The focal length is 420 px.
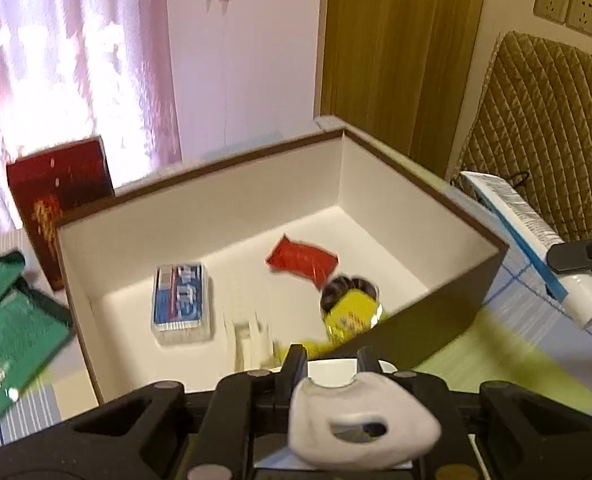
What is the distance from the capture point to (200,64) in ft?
3.642

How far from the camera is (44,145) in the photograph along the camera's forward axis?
4.030ft

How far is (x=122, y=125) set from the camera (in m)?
1.366

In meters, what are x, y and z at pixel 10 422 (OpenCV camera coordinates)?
(-0.278, 0.169, 0.305)

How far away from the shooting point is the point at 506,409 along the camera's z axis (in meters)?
0.075

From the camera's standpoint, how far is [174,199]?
41.2 cm

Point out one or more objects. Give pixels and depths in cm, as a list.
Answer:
- dark red carton [58, 204]: 37.2 cm
- brown box [457, 311]: 34.8 cm
- red sachet [301, 259]: 45.2 cm
- blue packet [182, 302]: 39.1 cm
- tube [519, 221]: 26.2 cm

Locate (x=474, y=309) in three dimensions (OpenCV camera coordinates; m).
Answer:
(0.172, 0.067, 0.378)

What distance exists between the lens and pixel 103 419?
76mm

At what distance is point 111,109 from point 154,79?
17.8 cm

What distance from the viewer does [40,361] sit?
0.350m

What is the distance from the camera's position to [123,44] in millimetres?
1190

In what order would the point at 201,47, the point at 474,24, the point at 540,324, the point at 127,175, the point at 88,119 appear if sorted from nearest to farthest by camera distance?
the point at 540,324
the point at 474,24
the point at 201,47
the point at 88,119
the point at 127,175

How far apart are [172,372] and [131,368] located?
43 millimetres

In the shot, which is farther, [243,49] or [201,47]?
[201,47]

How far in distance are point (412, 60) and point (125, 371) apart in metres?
0.799

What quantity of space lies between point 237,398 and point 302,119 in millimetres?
777

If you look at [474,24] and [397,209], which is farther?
[474,24]
